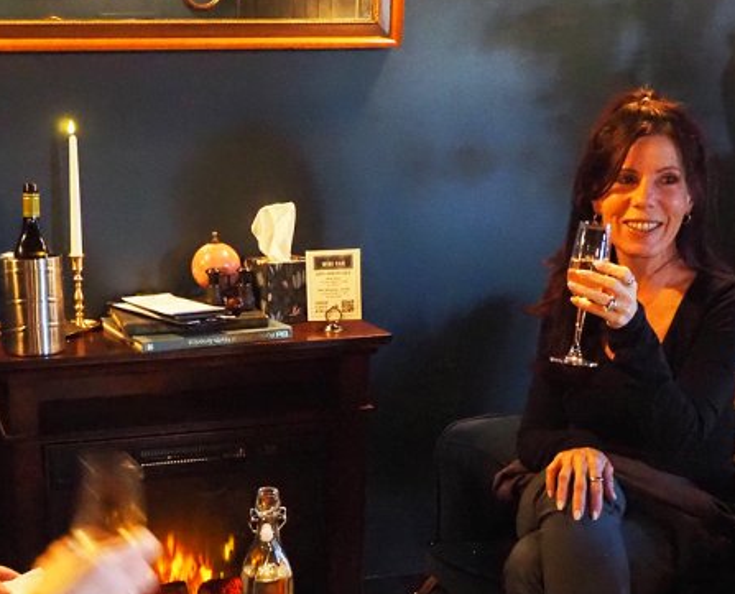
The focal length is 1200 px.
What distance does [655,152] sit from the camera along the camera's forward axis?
8.05ft

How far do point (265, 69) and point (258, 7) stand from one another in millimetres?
145

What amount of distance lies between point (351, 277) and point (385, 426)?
1.55 feet

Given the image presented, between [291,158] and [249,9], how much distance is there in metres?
0.37

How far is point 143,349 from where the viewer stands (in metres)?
2.58

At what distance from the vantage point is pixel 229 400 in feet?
9.23

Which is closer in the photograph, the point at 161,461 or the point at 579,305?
the point at 579,305

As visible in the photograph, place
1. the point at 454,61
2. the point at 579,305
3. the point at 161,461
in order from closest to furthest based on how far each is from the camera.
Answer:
1. the point at 579,305
2. the point at 161,461
3. the point at 454,61

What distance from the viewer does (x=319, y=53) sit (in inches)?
120

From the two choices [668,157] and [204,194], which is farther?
[204,194]

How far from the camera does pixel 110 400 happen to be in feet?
9.00

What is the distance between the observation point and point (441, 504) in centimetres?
268

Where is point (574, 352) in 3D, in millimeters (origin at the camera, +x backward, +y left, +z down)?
(-2367, -393, 111)

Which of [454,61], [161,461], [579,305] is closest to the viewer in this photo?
[579,305]

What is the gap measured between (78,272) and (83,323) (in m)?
0.12

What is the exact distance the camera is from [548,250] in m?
3.35

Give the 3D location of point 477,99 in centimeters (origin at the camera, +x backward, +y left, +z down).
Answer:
(-319, -27, -49)

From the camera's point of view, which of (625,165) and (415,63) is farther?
(415,63)

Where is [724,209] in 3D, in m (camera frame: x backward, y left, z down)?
(-3.45, -0.96, -0.23)

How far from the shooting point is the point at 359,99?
309 cm

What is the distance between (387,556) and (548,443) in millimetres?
1027

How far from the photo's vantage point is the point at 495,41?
318 centimetres

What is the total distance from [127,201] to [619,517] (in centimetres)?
139
